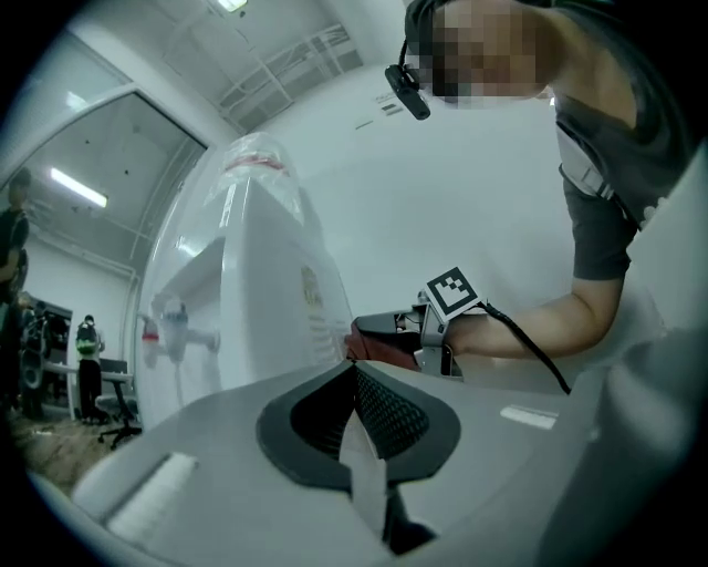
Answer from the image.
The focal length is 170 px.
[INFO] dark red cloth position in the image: (382, 350)
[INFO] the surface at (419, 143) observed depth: 17.8 inches
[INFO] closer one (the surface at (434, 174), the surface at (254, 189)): The surface at (254, 189)
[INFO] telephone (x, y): Can't see any telephone
